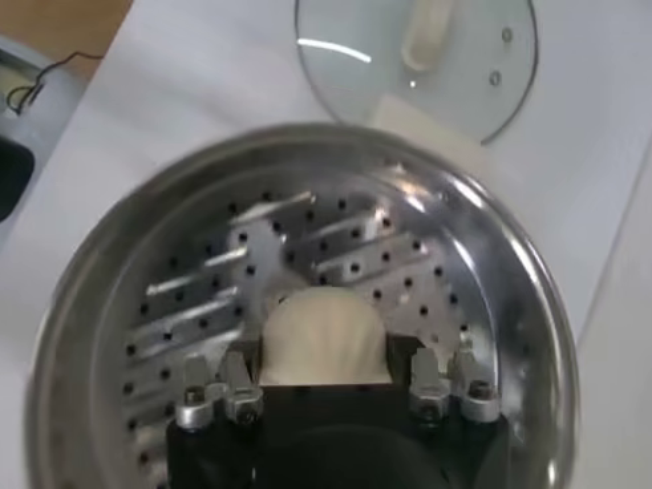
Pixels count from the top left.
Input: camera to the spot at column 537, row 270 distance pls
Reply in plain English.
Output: Around 259 mm.
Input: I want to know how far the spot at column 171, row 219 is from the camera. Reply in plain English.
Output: Depth: 280 mm.
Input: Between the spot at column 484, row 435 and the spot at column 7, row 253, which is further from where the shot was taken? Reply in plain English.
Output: The spot at column 7, row 253, by depth.
